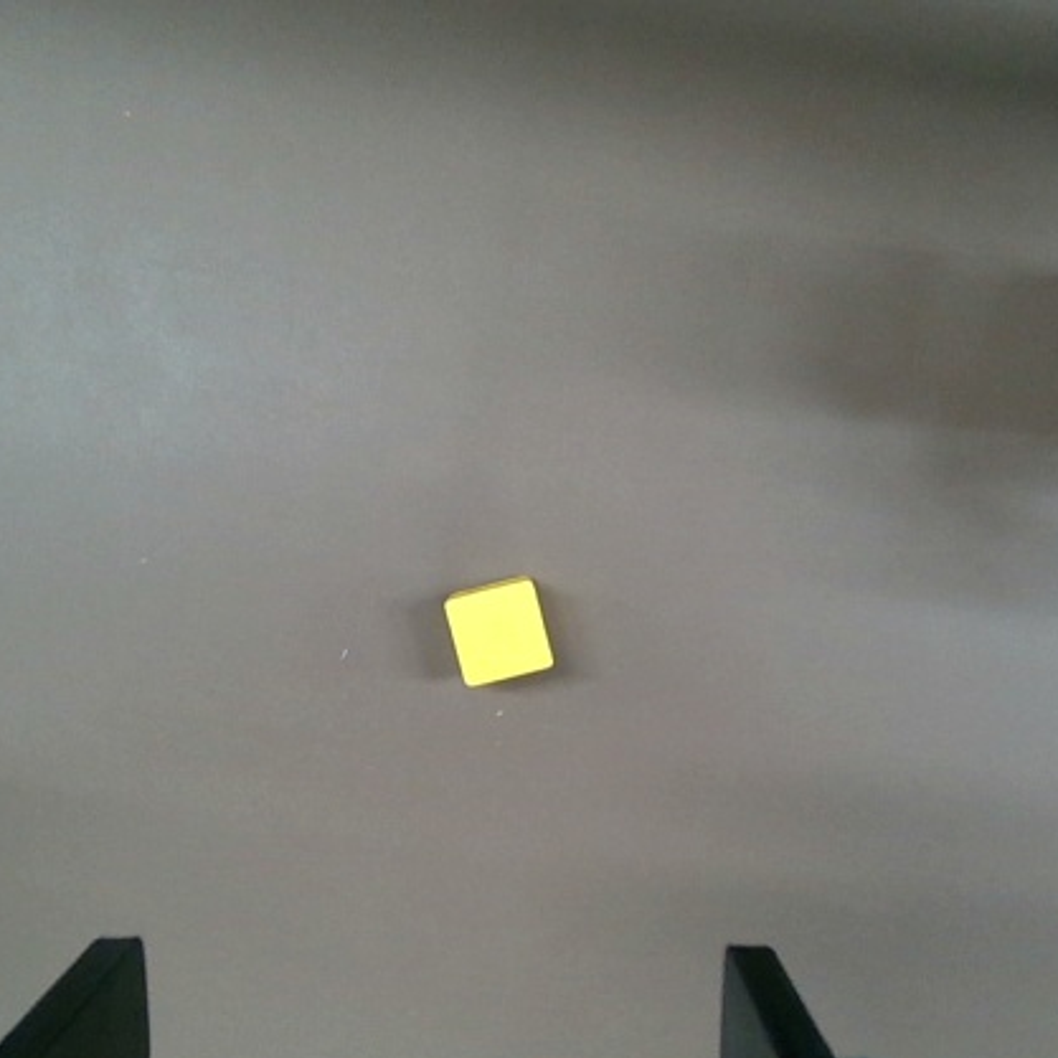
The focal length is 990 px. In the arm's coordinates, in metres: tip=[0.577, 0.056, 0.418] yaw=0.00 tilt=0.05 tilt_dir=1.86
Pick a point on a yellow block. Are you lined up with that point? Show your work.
Yellow block: at (498, 633)
Spot straight below the gripper: (493, 676)
Gap right in the image ≈ 0.004 m
Gap up in the image ≈ 0.024 m
Image right, in the arm's axes = (cos(yaw), sin(yaw)) = (cos(0.00), sin(0.00)) = (1.000, 0.000)
Image up, in the arm's axes = (-sin(yaw), cos(yaw)) = (0.000, 1.000)
Move = gap right × image right + gap up × image up = 0.004 × (1.000, 0.000) + 0.024 × (0.000, 1.000) = (0.004, 0.024) m
Target = tip + move = (0.577, 0.056) + (0.004, 0.024) = (0.581, 0.080) m
Length of the move = √(0.004² + 0.024²) = 0.024 m
Lined up (within 0.02 m)? 0.024 ≥ 0.02, so no
